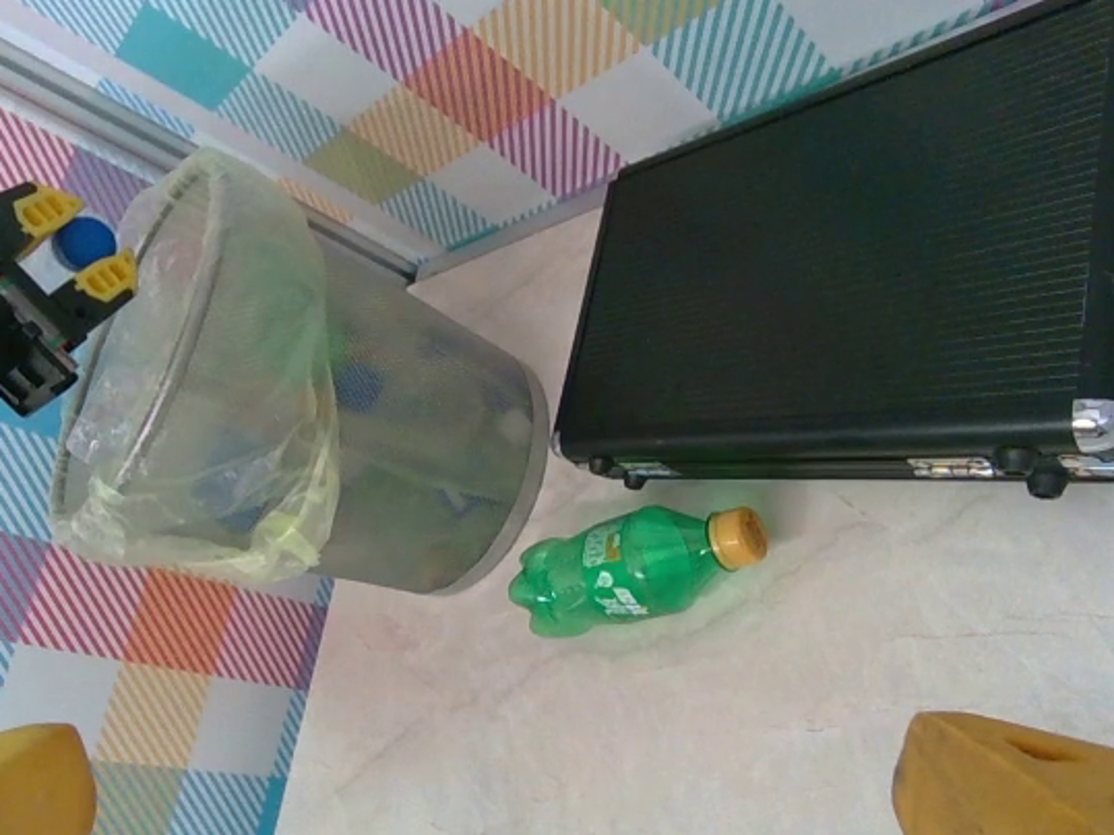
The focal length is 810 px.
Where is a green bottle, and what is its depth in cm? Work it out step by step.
Location: (645, 563)
Edges: (622, 517), (655, 615)
Size in pixels = √((655 - 622)² + (615 - 517)²) = 103 px
Physical size ≈ 5.6 cm
Depth = focal length · physical size / size in pixels = 810 · 5.6 / 103 = 44.0 cm
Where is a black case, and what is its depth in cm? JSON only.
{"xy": [881, 280], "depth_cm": 36.8}
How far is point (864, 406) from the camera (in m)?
0.36
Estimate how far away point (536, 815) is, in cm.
51.1
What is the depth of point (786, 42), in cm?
51.3
